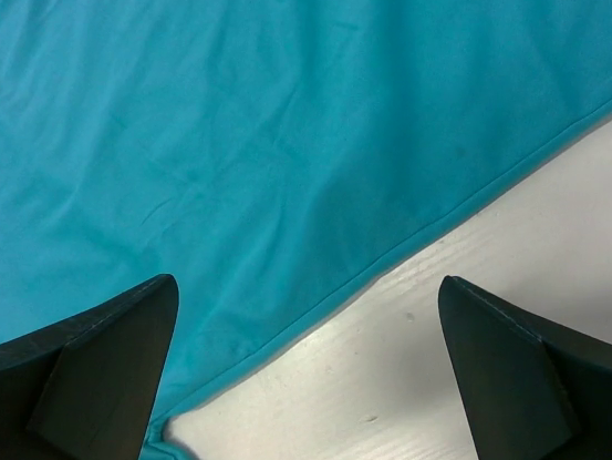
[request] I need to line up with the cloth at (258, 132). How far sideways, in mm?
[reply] 29 mm left
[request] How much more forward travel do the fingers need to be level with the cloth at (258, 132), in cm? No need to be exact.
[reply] 14 cm
